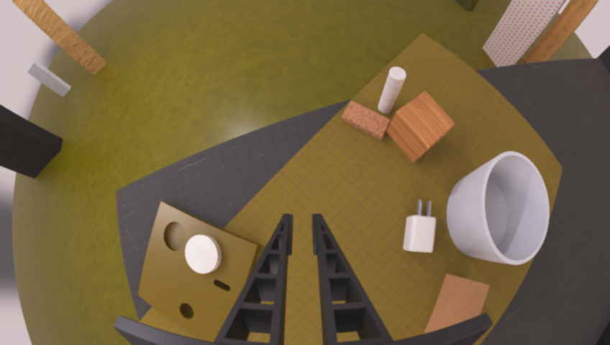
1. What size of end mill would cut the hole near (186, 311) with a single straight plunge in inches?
0.9
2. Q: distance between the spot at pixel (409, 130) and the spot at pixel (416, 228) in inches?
3.9
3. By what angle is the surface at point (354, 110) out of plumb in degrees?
90
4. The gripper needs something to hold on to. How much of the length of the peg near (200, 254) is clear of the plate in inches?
0.4
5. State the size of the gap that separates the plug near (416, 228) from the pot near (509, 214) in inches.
1.0
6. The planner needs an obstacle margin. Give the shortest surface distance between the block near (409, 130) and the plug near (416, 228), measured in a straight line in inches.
1.8
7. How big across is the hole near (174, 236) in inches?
1.4
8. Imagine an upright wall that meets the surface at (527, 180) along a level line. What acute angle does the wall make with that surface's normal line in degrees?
88
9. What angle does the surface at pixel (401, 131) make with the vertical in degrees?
0
